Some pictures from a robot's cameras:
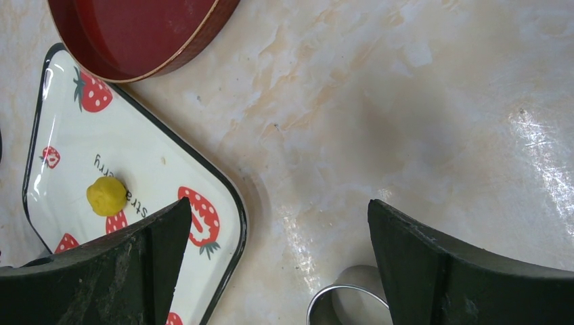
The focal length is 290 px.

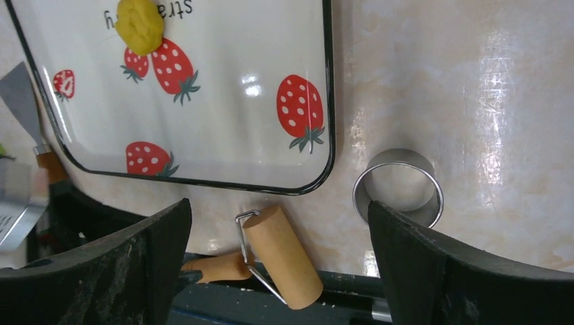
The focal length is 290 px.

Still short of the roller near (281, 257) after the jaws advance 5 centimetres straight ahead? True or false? false
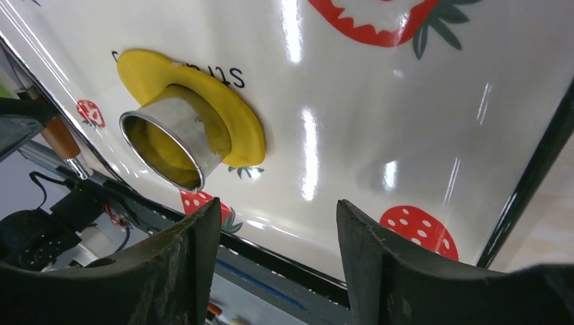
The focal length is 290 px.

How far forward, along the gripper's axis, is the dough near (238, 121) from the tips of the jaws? That'd be 4.6 centimetres.
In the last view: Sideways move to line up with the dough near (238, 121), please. 2.4 centimetres to the left to line up with the dough near (238, 121).
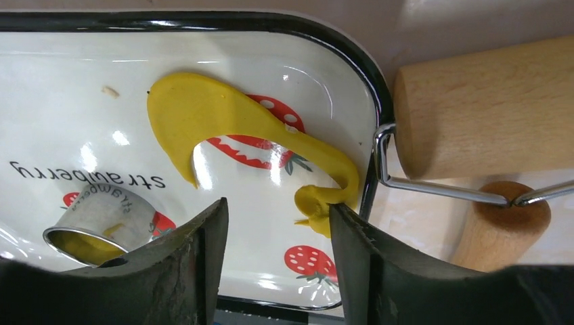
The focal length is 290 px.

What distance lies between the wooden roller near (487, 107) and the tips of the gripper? The gap is 9.7 centimetres.
